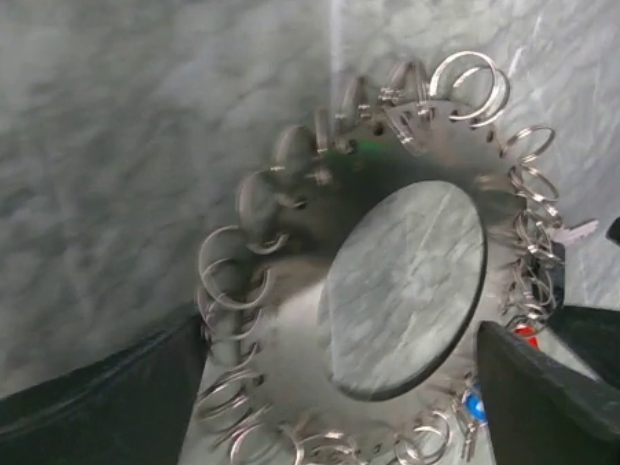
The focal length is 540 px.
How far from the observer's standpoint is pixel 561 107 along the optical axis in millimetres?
220

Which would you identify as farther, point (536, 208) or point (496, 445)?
point (536, 208)

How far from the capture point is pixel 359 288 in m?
0.185

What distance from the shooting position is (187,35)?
0.429 ft

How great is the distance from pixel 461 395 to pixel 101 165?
0.186 metres

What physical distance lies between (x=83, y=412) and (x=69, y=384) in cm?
1.2

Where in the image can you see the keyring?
(288, 332)

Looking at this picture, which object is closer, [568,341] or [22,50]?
[22,50]

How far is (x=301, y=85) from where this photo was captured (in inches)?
5.94

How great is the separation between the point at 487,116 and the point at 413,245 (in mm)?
55

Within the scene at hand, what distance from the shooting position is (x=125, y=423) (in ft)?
0.330

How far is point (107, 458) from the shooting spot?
9.3 centimetres

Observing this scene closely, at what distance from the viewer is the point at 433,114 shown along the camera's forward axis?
0.181 meters

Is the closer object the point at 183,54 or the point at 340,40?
the point at 183,54

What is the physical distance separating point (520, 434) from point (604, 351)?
0.379 feet

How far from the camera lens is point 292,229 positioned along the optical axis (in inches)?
6.40

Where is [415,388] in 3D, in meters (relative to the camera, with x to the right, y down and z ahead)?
(0.044, 0.066, 0.220)

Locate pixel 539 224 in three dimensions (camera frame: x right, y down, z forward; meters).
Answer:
(0.104, -0.003, 0.236)
